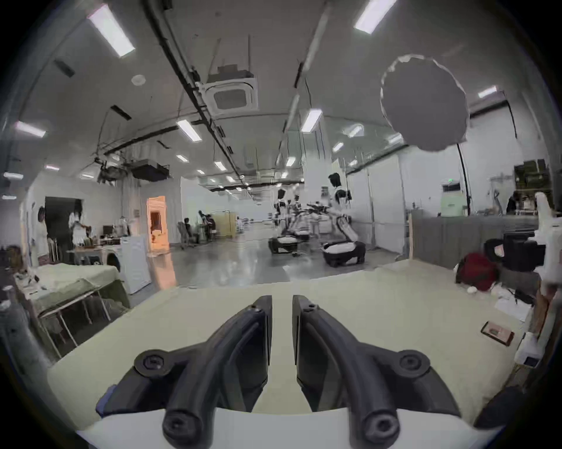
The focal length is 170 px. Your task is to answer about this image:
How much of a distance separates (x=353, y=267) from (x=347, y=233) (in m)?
0.58

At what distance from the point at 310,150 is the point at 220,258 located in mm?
4948

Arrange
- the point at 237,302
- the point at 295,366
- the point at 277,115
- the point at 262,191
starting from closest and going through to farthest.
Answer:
the point at 295,366
the point at 237,302
the point at 277,115
the point at 262,191

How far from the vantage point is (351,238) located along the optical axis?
263.5 centimetres

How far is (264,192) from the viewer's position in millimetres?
7964

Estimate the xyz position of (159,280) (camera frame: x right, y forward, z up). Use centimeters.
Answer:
(-224.5, 243.9, -103.1)

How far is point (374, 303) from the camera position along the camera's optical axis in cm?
63.9

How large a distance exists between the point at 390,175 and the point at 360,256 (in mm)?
1560

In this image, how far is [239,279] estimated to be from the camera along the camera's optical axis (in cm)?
257.6

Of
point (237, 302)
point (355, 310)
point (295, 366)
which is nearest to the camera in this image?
point (295, 366)

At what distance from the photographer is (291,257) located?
3593 millimetres

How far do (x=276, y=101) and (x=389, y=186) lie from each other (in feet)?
15.21

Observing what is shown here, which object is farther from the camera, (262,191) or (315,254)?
(262,191)

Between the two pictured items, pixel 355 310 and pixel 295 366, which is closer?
pixel 295 366

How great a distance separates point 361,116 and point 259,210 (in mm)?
6334

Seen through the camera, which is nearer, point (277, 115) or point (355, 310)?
point (355, 310)

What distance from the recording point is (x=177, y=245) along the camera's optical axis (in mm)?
6008

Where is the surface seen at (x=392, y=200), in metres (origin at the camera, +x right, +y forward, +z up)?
(2.019, 2.565, 0.456)

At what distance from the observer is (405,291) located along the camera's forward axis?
65.7 centimetres

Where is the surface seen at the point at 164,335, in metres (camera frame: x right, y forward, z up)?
(-0.482, 0.475, -0.459)

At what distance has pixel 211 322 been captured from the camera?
61.7 centimetres

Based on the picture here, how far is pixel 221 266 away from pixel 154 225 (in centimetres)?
492.3

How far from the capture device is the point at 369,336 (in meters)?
0.44
